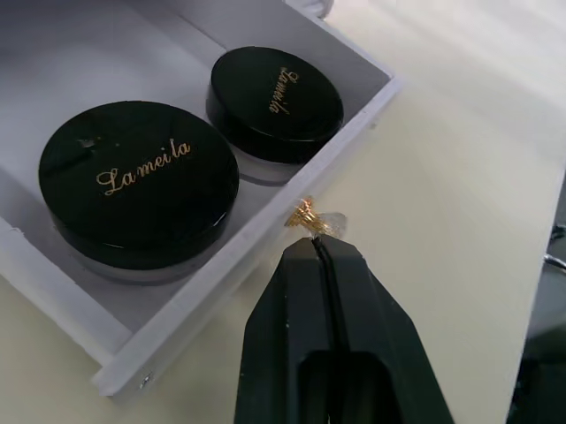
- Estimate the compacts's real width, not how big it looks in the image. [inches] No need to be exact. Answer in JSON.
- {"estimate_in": 2}
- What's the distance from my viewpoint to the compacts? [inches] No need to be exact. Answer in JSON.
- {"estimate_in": 4}
